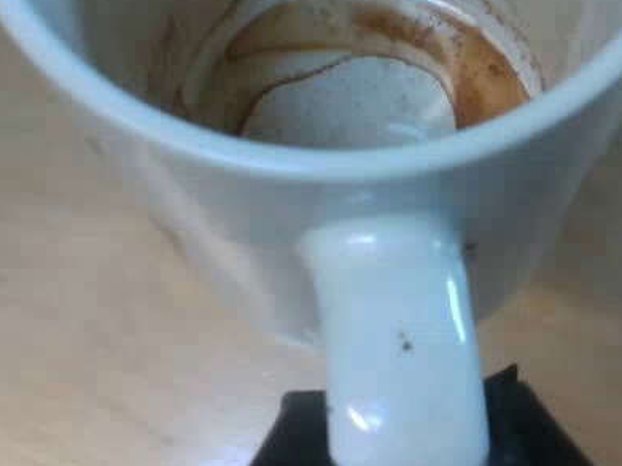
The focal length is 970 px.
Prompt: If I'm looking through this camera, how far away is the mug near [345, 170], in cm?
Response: approximately 9.4cm

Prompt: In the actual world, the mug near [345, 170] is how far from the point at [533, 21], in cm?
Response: approximately 9.2cm

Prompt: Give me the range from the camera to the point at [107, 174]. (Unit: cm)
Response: approximately 33.5cm

